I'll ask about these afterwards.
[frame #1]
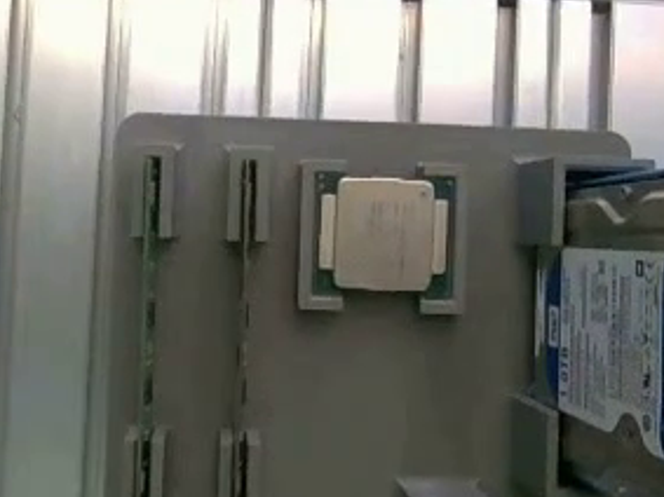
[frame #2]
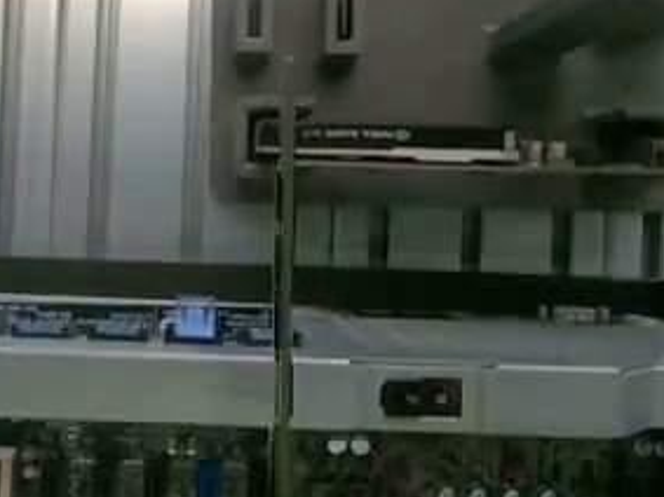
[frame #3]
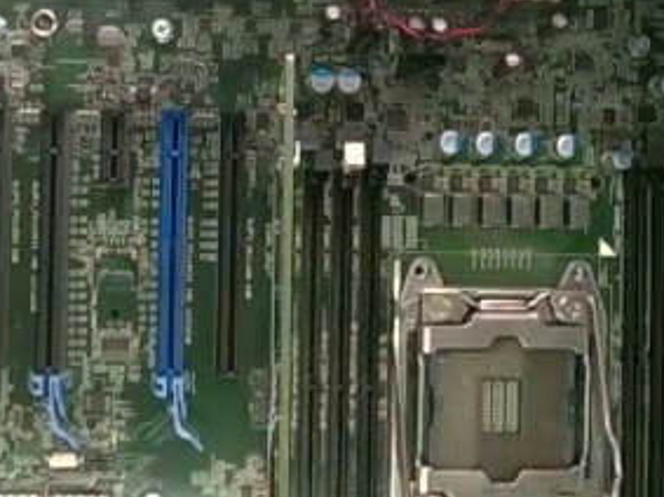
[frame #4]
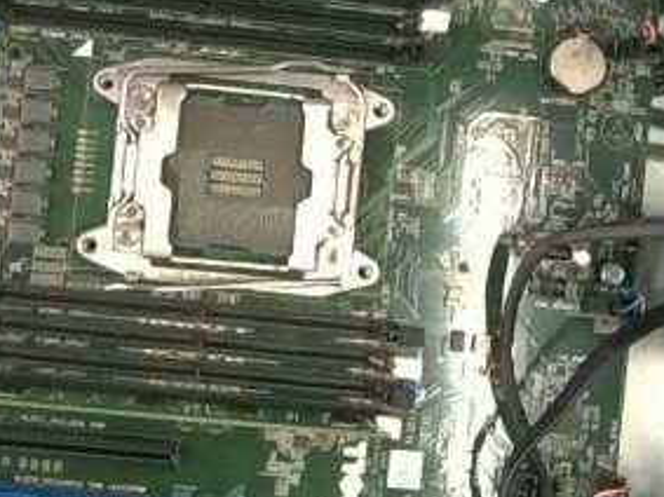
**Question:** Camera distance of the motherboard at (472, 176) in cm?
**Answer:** Roughly 32.9 cm.

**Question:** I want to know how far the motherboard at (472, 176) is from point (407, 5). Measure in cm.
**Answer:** Roughly 6.4 cm.

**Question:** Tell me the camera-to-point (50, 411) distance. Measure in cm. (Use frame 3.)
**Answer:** Roughly 29.7 cm.

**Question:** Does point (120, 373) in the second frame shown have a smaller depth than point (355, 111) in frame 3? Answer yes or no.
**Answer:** Yes.

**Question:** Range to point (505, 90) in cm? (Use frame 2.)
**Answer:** Roughly 39.8 cm.

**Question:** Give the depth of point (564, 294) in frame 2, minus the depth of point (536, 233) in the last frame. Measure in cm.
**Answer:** 6.0 cm.

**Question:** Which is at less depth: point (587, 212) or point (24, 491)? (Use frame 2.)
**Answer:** Point (24, 491).

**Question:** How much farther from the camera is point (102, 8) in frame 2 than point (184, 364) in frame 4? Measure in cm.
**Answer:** 6.7 cm.

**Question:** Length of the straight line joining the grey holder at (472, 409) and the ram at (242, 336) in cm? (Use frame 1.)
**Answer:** Roughly 9.7 cm.

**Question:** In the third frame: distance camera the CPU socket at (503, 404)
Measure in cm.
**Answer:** Roughly 33.2 cm.

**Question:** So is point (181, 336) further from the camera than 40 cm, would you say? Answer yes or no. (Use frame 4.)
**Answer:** No.

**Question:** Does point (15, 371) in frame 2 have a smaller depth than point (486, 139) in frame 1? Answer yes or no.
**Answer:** Yes.

